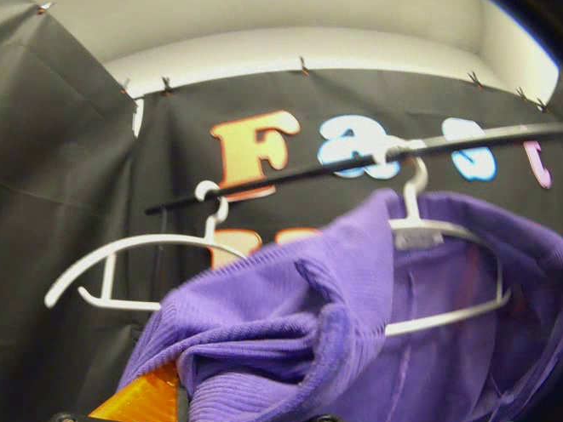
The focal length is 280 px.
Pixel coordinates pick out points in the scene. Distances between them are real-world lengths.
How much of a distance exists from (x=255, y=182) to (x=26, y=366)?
1.962 ft

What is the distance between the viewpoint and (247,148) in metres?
0.779

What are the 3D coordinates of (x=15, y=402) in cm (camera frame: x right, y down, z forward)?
(-47.0, 43.9, 19.4)

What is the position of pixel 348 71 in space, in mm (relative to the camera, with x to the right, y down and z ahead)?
(276, -544, 830)

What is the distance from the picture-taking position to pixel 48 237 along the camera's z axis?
437 mm

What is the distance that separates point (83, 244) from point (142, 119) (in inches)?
25.98

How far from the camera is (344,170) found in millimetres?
274

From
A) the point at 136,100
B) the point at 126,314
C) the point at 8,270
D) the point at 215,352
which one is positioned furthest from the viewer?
the point at 136,100

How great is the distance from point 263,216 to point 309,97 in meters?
0.473

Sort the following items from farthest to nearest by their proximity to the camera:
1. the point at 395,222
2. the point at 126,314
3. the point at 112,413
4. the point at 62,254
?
the point at 126,314 > the point at 62,254 > the point at 395,222 > the point at 112,413

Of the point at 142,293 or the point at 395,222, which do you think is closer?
the point at 395,222

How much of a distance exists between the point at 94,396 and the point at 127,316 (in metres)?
0.306

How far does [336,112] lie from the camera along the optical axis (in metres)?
0.770

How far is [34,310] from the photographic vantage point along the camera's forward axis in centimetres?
34.5

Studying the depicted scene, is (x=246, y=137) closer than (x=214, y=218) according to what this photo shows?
No

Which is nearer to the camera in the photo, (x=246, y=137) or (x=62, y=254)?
(x=62, y=254)

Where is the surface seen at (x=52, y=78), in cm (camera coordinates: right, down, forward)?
(-57.8, -44.6, 46.4)

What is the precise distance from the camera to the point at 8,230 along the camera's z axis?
1.060 feet

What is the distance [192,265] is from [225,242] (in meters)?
0.128

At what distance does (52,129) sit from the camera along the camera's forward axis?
1.568 feet

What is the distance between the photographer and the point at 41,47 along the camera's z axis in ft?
1.299

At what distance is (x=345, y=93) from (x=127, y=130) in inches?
31.01

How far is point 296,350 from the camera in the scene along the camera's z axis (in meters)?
0.100
